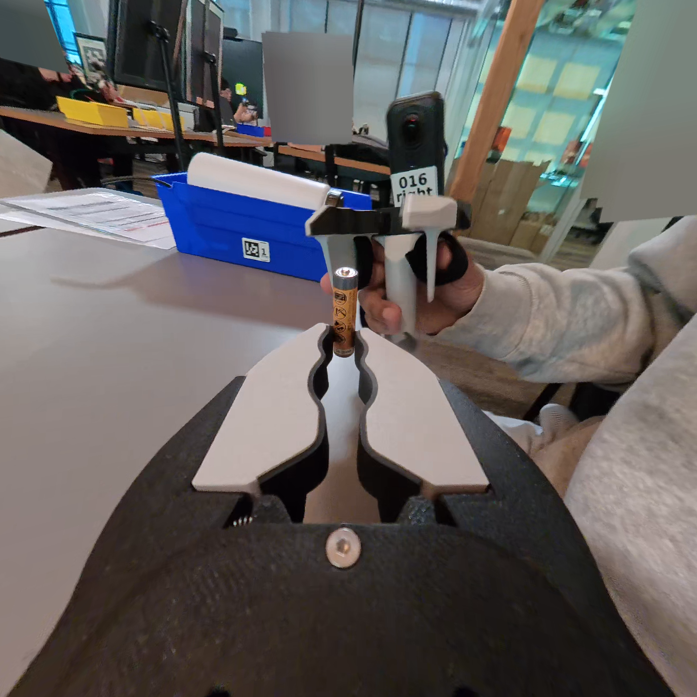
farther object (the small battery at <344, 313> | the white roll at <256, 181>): the white roll
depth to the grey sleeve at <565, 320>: 29.4 cm
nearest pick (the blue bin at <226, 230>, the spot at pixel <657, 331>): the spot at pixel <657, 331>
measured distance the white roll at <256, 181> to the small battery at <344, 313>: 35.1 cm
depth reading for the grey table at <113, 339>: 27.5 cm
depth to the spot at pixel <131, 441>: 19.6 cm
